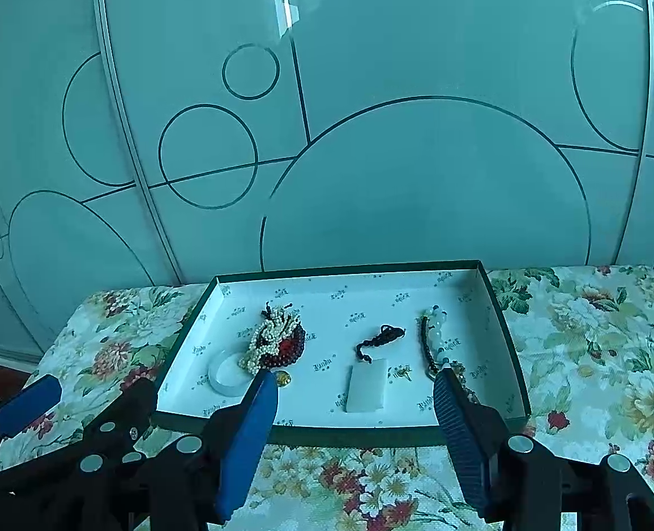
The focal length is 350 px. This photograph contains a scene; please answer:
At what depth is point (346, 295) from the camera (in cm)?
42.2

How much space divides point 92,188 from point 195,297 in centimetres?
27.5

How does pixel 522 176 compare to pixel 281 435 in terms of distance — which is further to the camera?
pixel 522 176

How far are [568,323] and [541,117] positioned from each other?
252 mm

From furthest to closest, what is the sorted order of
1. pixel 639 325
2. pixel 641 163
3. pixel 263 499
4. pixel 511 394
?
pixel 641 163 → pixel 639 325 → pixel 511 394 → pixel 263 499

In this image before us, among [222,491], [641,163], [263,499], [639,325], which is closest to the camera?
[222,491]

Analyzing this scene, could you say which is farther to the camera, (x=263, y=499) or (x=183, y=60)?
(x=183, y=60)

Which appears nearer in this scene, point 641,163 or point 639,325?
point 639,325

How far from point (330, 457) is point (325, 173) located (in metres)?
0.326

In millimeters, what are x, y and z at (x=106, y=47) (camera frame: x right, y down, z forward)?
(-315, -310, 345)

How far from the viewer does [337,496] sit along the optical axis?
0.221 metres

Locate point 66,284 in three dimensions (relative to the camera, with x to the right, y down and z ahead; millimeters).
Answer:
(-587, 30, 622)

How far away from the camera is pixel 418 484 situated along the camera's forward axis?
0.714 feet

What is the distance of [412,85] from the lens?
35.6 cm

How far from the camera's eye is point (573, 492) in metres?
0.053

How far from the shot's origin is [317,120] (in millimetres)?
396

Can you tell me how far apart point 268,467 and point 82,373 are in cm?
31.4

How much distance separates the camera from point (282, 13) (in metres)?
0.324

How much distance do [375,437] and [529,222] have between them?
1.184ft

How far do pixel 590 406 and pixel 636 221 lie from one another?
35.2 cm

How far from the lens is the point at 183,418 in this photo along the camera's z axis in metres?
0.264

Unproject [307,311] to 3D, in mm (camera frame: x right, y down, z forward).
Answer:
(-24, 53, 409)

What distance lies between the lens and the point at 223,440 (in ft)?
0.266
